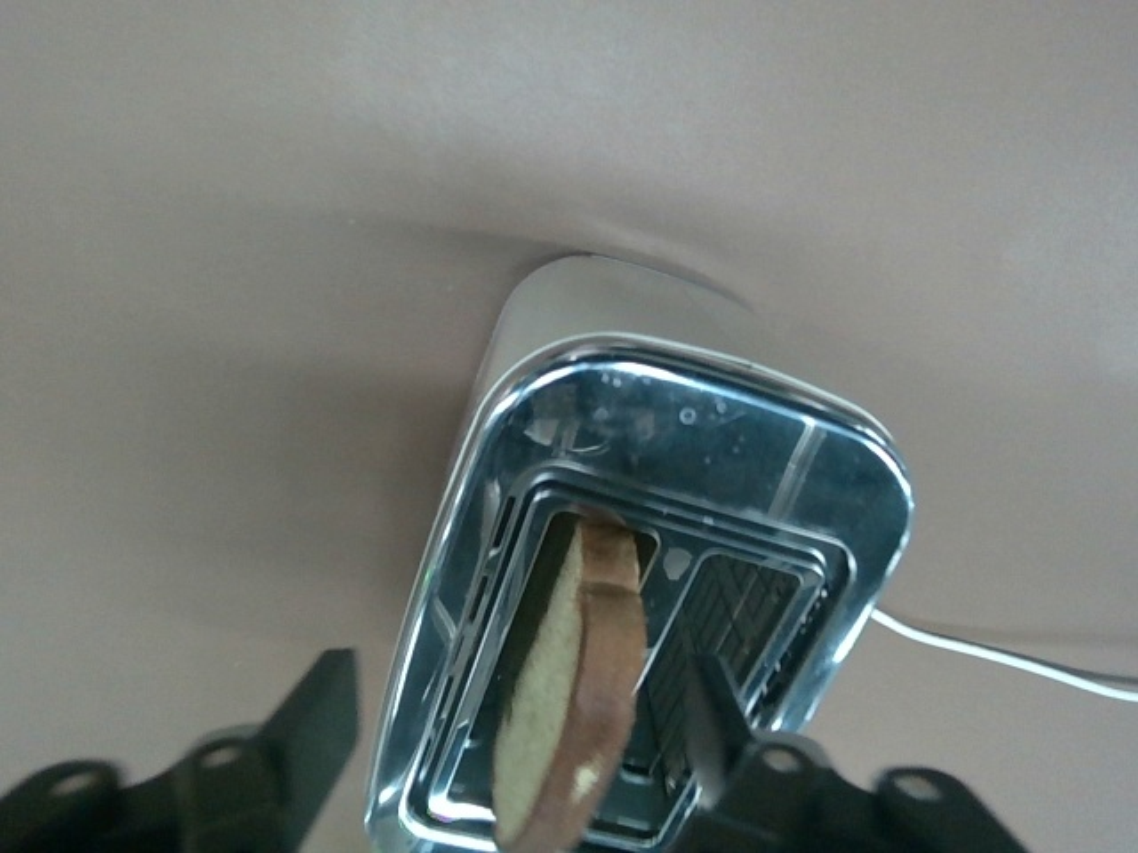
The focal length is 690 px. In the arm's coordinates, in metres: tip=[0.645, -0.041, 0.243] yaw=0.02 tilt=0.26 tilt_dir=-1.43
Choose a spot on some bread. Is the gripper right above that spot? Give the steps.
Bread: at (575, 695)
Where the gripper would land: (531, 543)
Offset right in the picture ~ 0.012 m
Offset up in the picture ~ -0.012 m
Picture right, in the arm's axes = (cos(yaw), sin(yaw)) = (cos(0.02), sin(0.02)) = (1.000, 0.020)
Picture up, in the arm's axes = (-sin(yaw), cos(yaw)) = (-0.020, 1.000)
Move = offset right * picture right + offset up * picture up = 0.012 * (1.000, 0.020) + (-0.012) * (-0.020, 1.000) = (0.012, -0.012) m
Goal = tip + move = (0.645, -0.041) + (0.012, -0.012) = (0.657, -0.053) m
Length of the move = sqrt(0.012**2 + (-0.012)**2) = 0.017 m
Lined up (within 0.02 m)? 0.017 < 0.02, so yes
